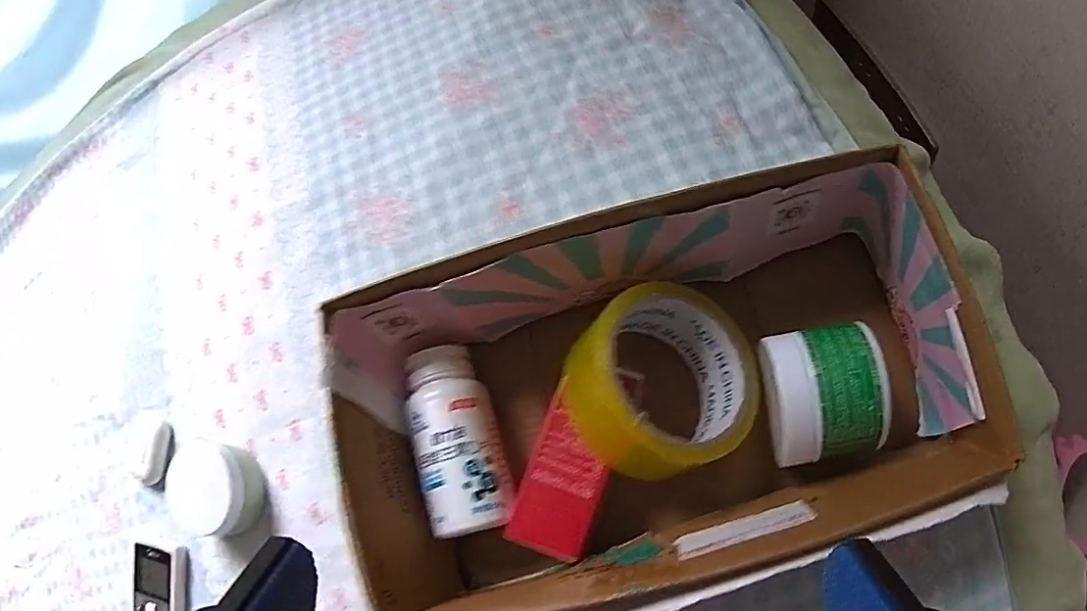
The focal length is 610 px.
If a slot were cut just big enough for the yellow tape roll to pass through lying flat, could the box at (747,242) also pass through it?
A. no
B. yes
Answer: A. no
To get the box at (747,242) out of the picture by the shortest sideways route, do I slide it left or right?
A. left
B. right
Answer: B. right
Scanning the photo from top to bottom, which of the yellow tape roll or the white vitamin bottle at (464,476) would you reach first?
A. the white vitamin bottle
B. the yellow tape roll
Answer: B. the yellow tape roll
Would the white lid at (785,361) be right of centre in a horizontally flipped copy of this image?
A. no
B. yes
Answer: A. no
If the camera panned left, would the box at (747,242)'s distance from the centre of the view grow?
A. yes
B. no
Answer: A. yes
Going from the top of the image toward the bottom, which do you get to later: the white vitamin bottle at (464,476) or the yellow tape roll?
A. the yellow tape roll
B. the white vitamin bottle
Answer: B. the white vitamin bottle
